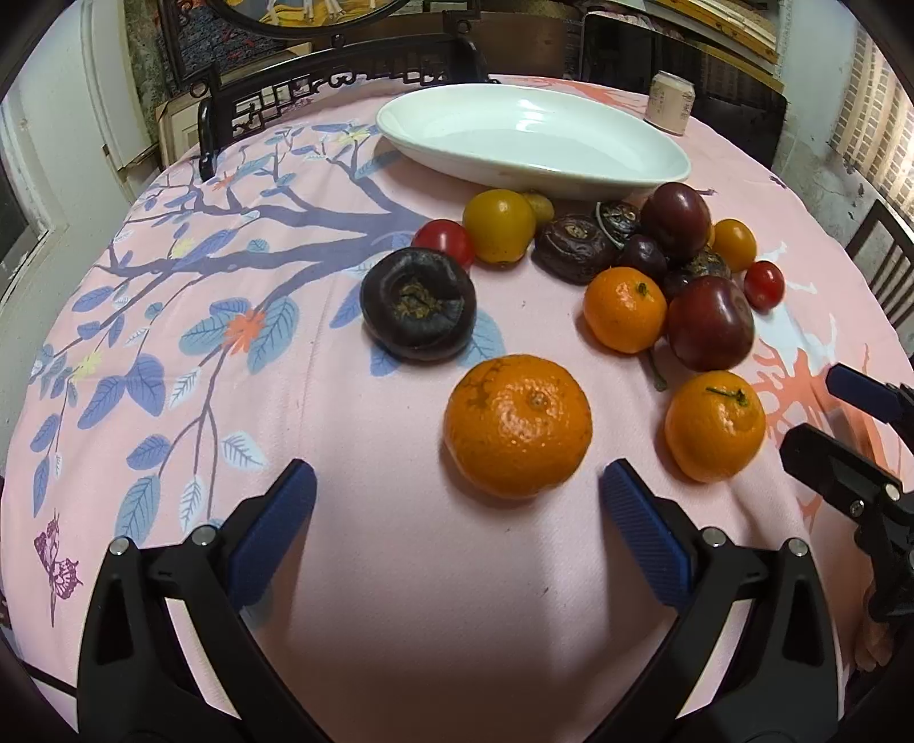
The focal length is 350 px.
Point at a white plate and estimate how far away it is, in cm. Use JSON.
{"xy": [560, 146], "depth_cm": 25.4}
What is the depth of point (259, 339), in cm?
14.4
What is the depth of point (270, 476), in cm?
11.0
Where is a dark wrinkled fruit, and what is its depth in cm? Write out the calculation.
Position in the image: (417, 298)
Edge pixels: (360, 298), (476, 310)
Size in the image = √((476 - 360)² + (310 - 298)²) = 117 px
Physical size ≈ 4.4 cm
Depth = focal length × physical size / size in the image = 350 × 4.4 / 117 = 13.2 cm
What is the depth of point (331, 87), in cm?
33.1
